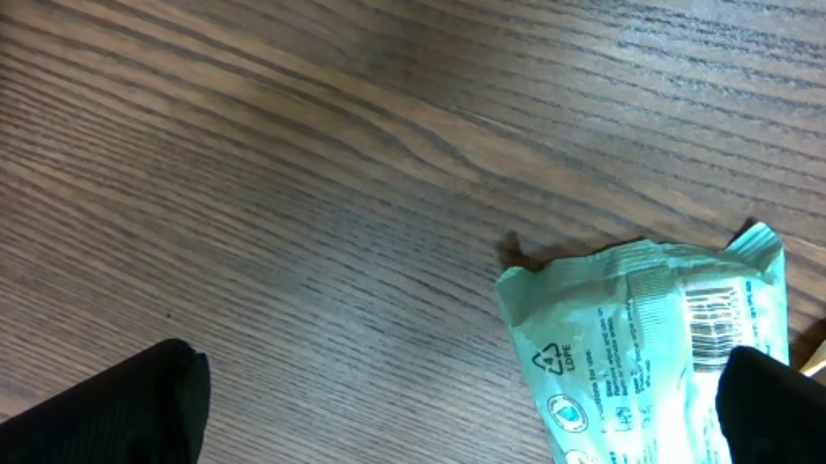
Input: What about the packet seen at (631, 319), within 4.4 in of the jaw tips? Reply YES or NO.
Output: YES.
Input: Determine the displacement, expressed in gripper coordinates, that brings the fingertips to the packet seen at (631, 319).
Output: 2.0 in to the right, 1.1 in down, 1.9 in forward.
